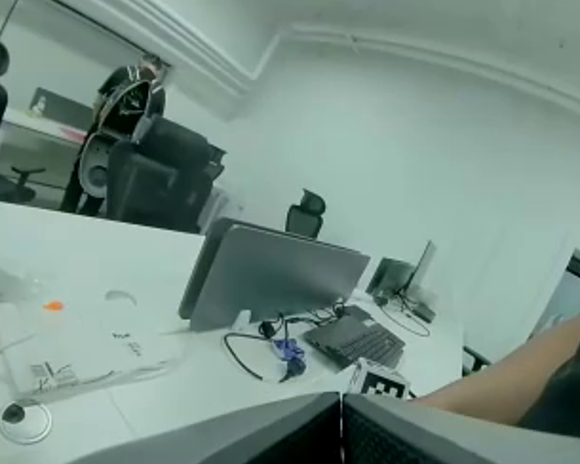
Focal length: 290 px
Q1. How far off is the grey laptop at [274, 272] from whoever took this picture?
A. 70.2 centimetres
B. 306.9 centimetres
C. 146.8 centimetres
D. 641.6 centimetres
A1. A. 70.2 centimetres

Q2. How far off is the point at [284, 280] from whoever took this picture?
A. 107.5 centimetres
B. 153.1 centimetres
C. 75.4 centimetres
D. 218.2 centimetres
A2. C. 75.4 centimetres

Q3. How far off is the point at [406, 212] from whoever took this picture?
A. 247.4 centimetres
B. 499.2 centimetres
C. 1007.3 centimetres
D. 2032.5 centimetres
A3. A. 247.4 centimetres

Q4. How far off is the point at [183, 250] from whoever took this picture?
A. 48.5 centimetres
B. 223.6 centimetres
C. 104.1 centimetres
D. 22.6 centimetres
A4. C. 104.1 centimetres

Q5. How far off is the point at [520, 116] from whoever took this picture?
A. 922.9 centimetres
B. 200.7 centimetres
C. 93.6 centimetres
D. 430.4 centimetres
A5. B. 200.7 centimetres

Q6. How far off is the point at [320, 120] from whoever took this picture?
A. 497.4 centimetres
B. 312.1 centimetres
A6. B. 312.1 centimetres

